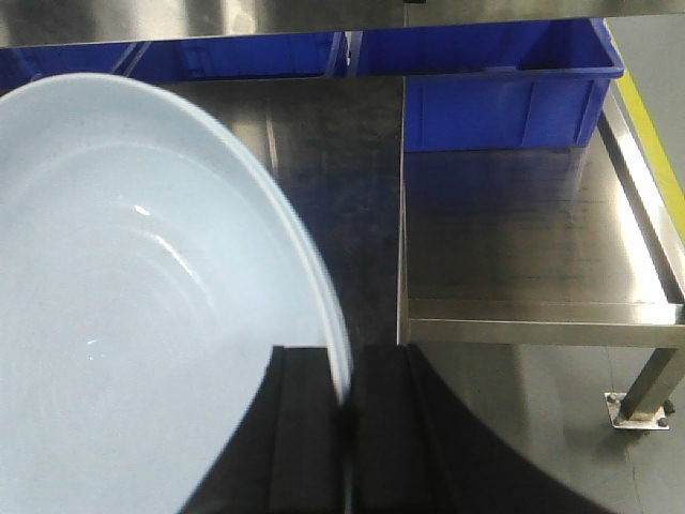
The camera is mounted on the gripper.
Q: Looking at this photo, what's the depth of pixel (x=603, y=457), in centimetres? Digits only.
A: 94.7
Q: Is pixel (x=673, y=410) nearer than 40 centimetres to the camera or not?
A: no
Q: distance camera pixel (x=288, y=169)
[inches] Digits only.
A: 15.2
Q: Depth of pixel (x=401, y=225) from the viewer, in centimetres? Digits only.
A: 33.6
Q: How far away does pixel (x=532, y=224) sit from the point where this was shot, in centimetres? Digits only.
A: 87.8
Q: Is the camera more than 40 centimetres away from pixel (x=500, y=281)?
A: yes
